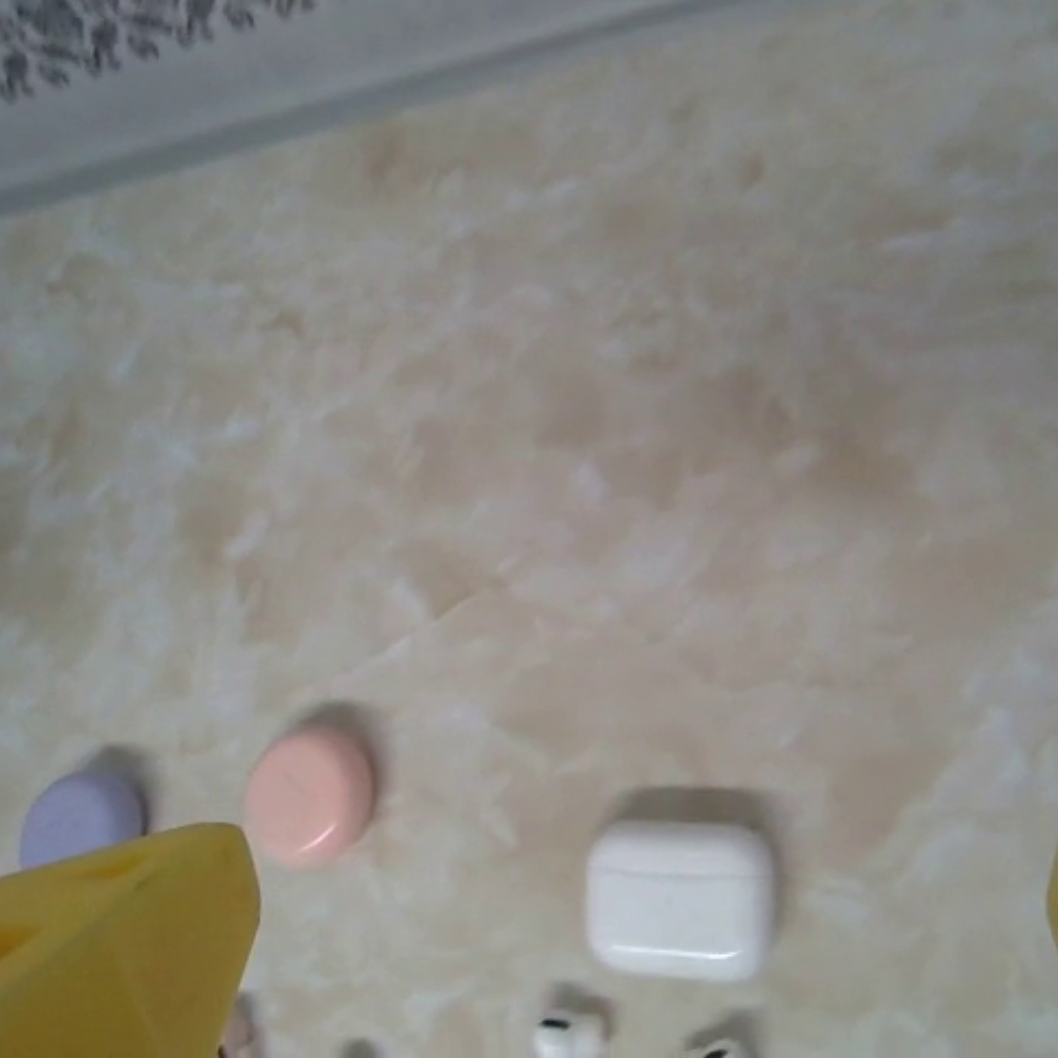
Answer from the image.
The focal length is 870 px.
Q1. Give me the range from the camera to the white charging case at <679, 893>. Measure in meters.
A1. 0.267 m

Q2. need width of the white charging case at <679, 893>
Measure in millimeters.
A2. 58 mm

